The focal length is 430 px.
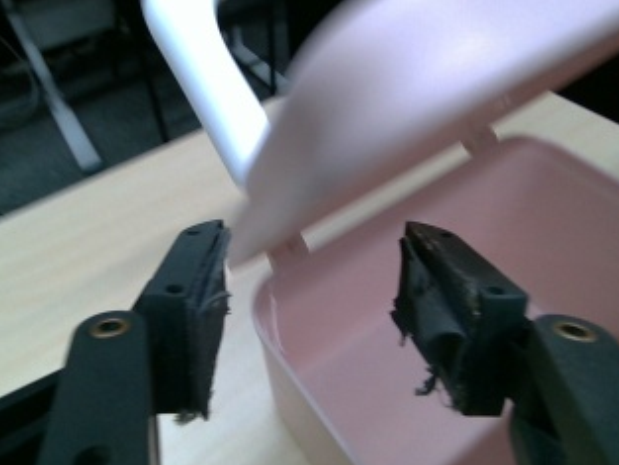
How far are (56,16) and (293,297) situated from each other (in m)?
1.535

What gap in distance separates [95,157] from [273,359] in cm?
137.0

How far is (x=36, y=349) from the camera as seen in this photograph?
1.030 feet

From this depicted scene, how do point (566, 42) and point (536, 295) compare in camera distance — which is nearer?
point (566, 42)

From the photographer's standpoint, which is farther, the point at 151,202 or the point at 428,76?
the point at 151,202

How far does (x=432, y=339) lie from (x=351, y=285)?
194mm

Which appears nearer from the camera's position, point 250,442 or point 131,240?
point 250,442

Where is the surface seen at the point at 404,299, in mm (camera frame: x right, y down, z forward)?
(22, 16, 103)

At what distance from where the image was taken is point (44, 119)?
1514 millimetres

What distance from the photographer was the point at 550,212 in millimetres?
290

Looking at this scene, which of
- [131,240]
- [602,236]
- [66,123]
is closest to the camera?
[602,236]

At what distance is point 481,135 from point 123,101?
1.607 meters

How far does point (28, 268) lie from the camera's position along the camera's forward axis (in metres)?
0.361

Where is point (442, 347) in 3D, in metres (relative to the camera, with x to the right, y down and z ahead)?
(0.025, 0.022, 0.082)

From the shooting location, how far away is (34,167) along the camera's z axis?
4.448ft

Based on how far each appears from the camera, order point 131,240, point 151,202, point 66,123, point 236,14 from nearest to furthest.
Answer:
point 131,240, point 151,202, point 236,14, point 66,123

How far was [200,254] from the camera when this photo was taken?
0.084 metres

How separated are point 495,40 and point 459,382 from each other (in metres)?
0.061

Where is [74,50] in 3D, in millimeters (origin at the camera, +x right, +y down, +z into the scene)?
(-948, -733, 1641)

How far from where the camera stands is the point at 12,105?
5.116ft

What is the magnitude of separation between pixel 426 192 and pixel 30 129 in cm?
166.8

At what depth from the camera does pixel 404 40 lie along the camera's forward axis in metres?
0.077

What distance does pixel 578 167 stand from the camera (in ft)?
0.865
